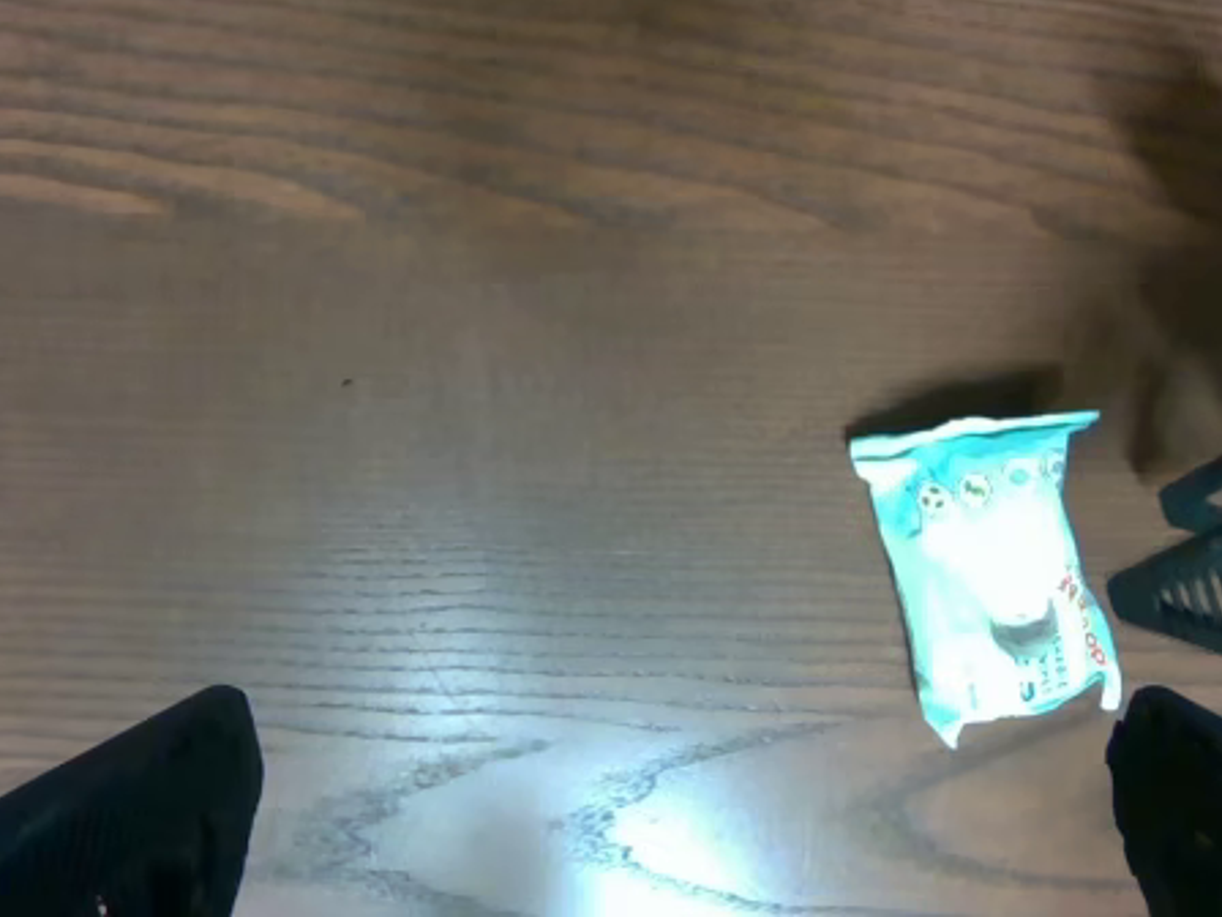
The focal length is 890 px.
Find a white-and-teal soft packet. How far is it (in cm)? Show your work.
Location: (1007, 626)
Opposite edges: (970, 417), (1026, 712)
Span in pixels = √((1026 - 970)² + (712 - 417)²) = 300 px
Physical span ≈ 10.7 cm
Depth = focal length · physical span / span in pixels = 890 · 10.7 / 300 = 31.7 cm
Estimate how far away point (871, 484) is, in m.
0.325
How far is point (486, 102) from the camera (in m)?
0.301
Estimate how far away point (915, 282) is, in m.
0.327
